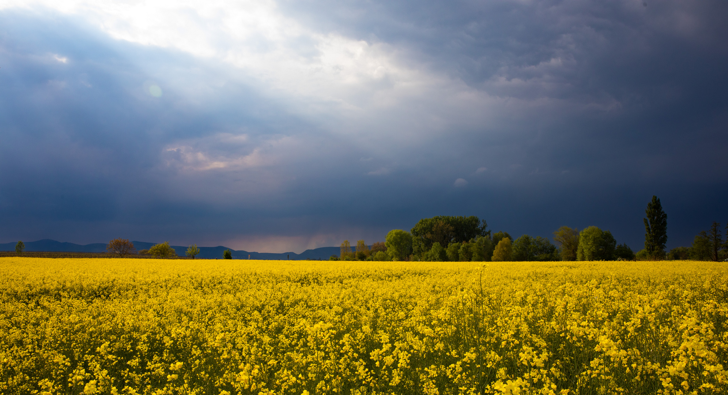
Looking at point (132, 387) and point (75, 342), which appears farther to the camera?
point (75, 342)

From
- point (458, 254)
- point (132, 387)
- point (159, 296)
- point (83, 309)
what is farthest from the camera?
point (458, 254)

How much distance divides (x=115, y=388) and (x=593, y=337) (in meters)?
7.26

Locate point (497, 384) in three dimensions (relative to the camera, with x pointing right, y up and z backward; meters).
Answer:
(1.13, -1.58, -2.72)

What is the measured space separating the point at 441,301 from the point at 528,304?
8.11 feet

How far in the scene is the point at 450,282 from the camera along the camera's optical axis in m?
14.1

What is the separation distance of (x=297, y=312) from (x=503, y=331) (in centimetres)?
590

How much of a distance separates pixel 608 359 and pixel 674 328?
181 cm

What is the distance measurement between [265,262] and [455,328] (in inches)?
1178

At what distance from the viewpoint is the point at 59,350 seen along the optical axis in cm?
773

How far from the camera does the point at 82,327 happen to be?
9.03 m

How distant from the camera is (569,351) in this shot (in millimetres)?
6379

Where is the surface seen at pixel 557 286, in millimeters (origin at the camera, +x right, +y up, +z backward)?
(7625, -3516, -12711)

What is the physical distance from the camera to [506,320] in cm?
707

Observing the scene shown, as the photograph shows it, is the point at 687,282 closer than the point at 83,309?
No

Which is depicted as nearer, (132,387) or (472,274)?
(132,387)

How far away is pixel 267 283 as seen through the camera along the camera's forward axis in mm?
16062

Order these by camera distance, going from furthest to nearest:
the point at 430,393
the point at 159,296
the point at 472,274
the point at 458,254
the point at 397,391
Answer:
the point at 458,254, the point at 472,274, the point at 159,296, the point at 397,391, the point at 430,393

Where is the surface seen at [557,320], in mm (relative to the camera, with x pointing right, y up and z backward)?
(4406, -2789, -7316)

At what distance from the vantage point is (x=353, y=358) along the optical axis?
6.43 meters

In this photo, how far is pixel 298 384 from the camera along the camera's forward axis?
205 inches

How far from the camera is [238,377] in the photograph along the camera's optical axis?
3.70 metres

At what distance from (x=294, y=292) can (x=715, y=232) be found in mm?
90980
